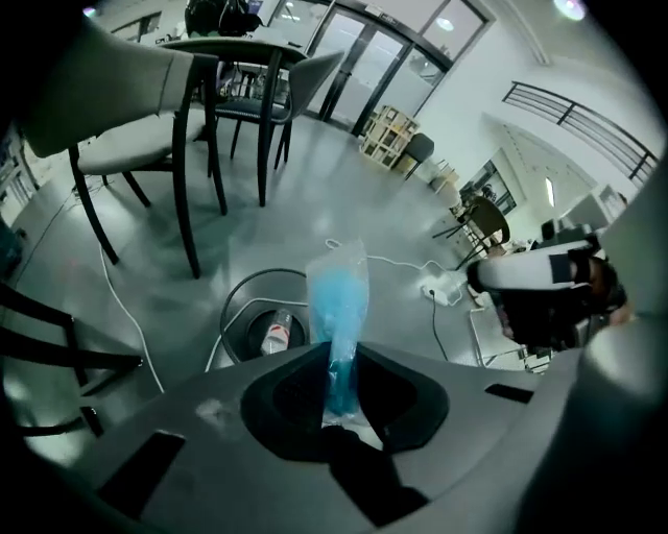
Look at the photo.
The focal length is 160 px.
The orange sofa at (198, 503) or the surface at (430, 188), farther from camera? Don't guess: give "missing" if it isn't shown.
missing

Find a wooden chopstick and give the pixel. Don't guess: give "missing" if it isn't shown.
missing

Give the pixel coordinates of any bin. Don't guess: give "missing" if it isn't shown.
(235, 308)

